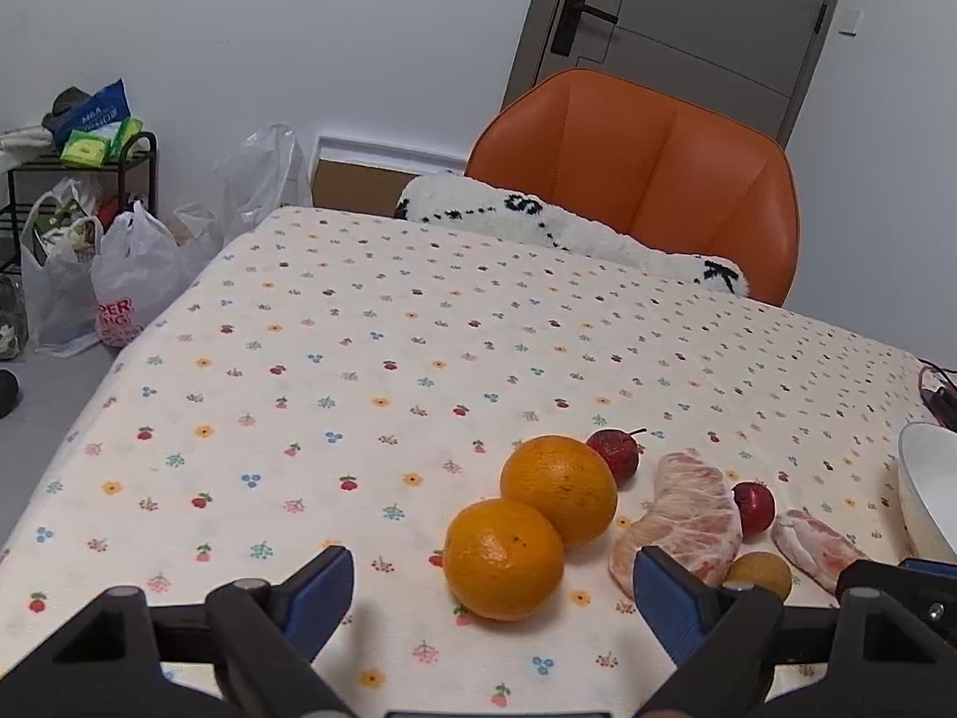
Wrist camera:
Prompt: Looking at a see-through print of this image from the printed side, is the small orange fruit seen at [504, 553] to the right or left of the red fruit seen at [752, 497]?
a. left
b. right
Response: a.

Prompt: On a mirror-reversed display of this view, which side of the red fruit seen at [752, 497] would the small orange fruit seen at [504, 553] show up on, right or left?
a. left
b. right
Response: b.

